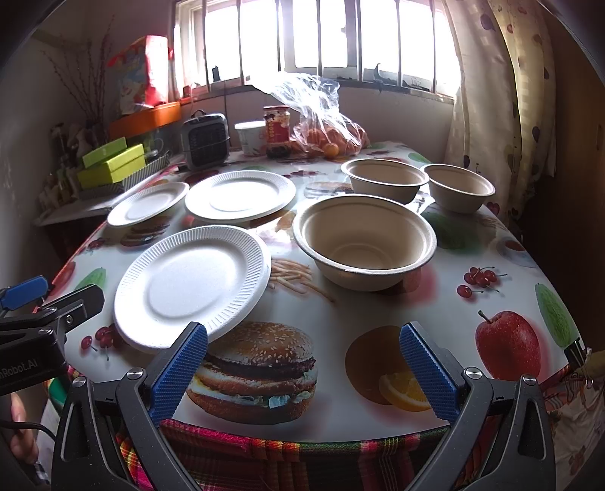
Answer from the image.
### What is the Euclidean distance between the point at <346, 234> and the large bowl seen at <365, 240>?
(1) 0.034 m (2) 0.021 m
(2)

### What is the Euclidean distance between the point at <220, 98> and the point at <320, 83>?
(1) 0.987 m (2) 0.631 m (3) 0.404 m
(3)

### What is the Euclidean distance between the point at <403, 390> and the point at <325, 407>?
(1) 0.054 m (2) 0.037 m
(1)

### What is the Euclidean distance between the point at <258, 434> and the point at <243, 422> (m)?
0.012 m

